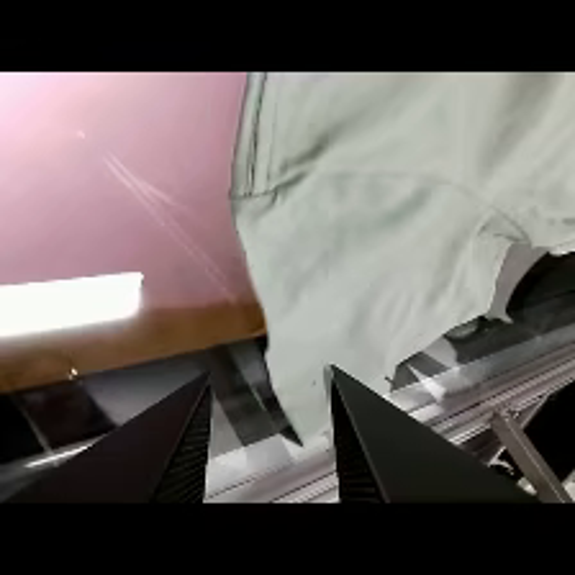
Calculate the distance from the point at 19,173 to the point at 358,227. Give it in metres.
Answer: The distance from the point at 19,173 to the point at 358,227 is 0.177 m.
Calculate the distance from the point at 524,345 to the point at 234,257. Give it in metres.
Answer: The distance from the point at 524,345 to the point at 234,257 is 0.408 m.
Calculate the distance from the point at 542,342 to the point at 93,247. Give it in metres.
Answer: The distance from the point at 542,342 to the point at 93,247 is 0.529 m.
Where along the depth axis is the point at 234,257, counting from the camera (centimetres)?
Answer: In this image, the depth of the point at 234,257 is roughly 27.9 cm.
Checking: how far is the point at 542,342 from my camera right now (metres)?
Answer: Along the camera's viewing axis, the point at 542,342 is 0.625 m out.
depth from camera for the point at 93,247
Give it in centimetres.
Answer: The estimated depth of the point at 93,247 from the camera is 22.8 cm.
